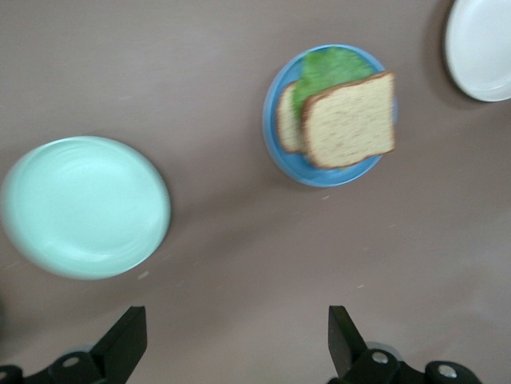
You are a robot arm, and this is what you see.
Measured from the fingertips in the gripper frame, the blue plate at pixel x=334, y=175 lies 130 millimetres to the right, 65 millimetres up and 326 millimetres forward.
